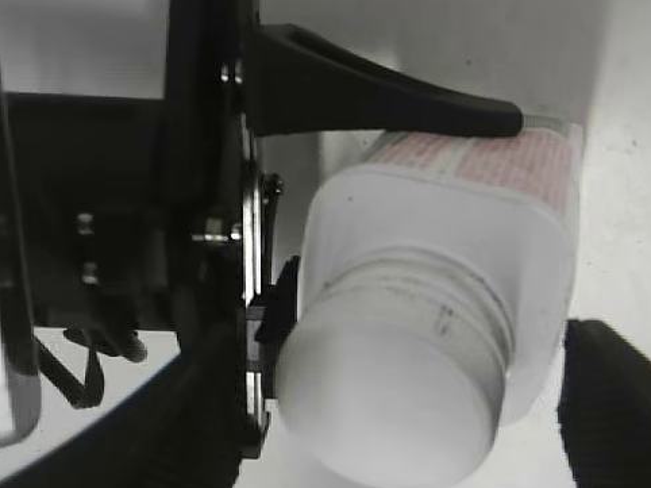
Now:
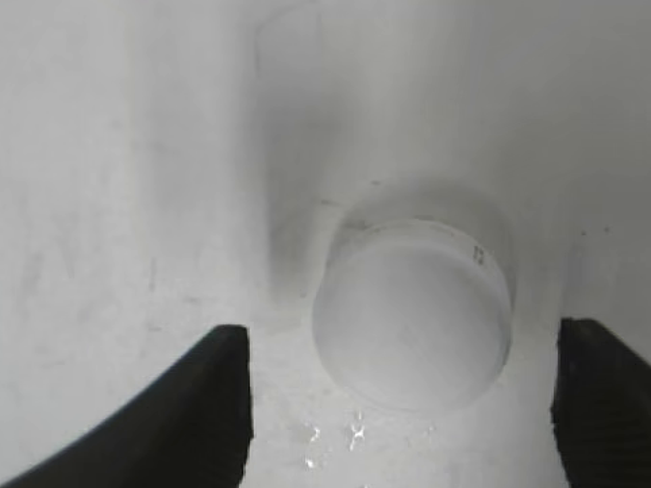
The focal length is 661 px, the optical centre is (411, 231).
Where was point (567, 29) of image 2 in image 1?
out of view
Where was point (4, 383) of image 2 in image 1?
out of view
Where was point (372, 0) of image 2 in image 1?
out of view
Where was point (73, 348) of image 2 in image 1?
out of view
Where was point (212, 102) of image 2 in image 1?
out of view
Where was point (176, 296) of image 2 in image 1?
out of view
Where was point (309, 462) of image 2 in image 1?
out of view
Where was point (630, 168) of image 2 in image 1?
out of view
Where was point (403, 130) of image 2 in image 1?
out of view
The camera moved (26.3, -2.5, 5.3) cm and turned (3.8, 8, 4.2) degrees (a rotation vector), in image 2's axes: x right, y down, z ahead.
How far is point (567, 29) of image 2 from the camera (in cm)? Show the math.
Same point in image 1: out of view, so can't triangulate
Estimated depth ≈ 10.7 cm
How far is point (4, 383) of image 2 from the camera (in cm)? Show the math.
Same point in image 1: out of view, so can't triangulate
Estimated depth ≈ 14.8 cm
